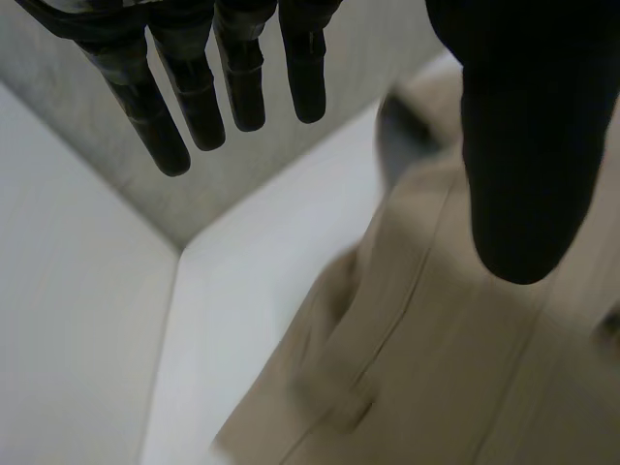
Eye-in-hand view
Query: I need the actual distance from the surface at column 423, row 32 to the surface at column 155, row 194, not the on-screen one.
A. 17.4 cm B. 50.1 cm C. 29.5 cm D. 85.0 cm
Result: B. 50.1 cm
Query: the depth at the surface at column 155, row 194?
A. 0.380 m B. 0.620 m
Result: B. 0.620 m
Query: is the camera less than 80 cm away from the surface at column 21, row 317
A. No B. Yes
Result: B. Yes
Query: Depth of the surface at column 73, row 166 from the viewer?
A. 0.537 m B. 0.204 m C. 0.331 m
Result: A. 0.537 m
